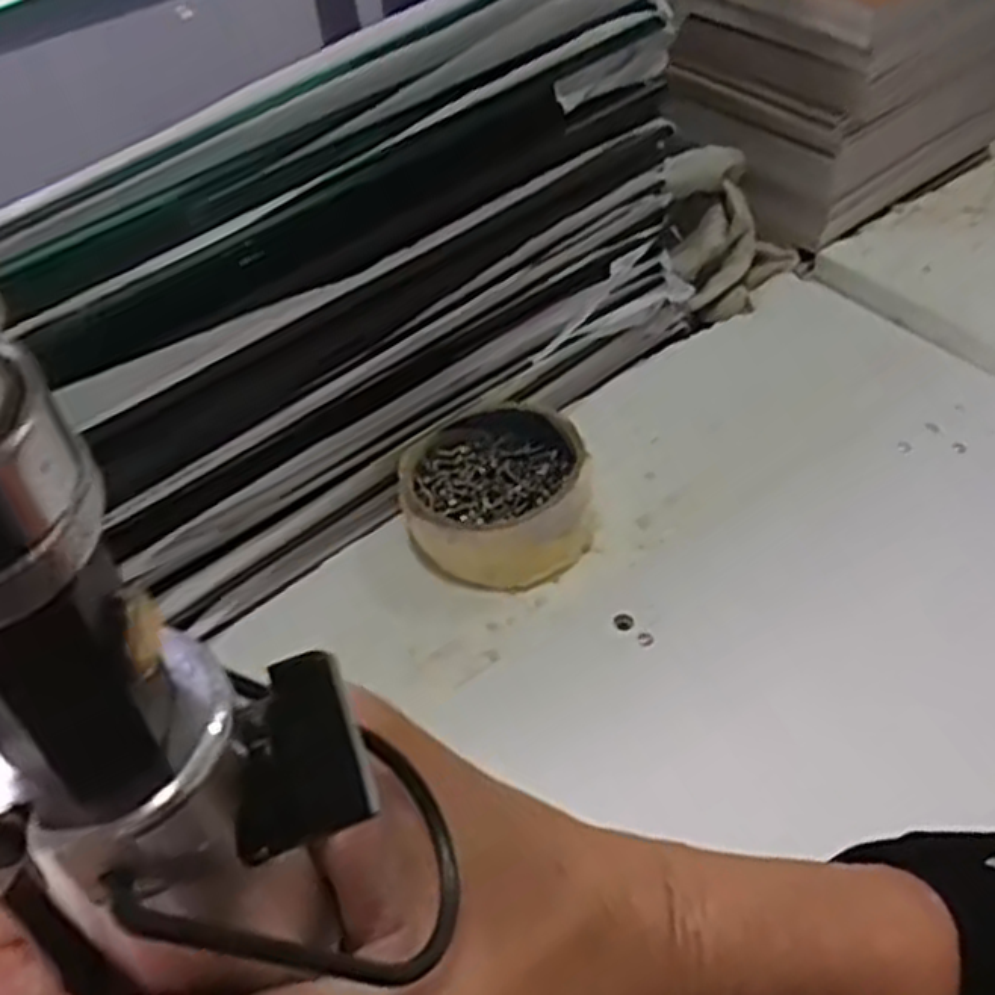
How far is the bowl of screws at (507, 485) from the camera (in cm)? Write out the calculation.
Opposite edges: (398, 496), (592, 497)
Physical span ~ 8.8 cm
Span in pixels = sqrt((592 - 398)**2 + (497 - 496)**2) = 194 px
Focal length ~ 1060 px
Depth = focal length * physical span / span in pixels = 1060 * 8.8 / 194 = 48.1 cm
